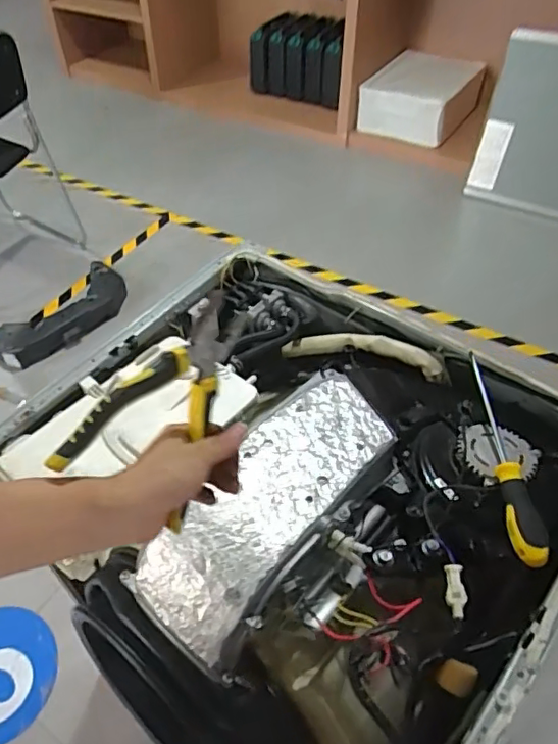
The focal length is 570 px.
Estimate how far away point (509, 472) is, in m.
0.572
